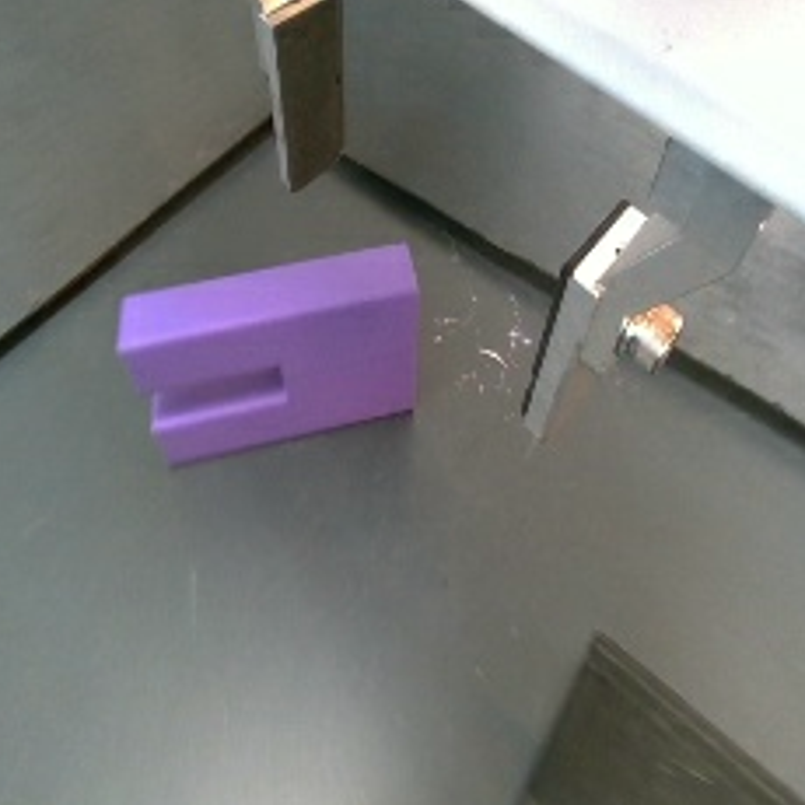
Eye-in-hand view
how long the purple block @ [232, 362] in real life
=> About 0.098 metres.
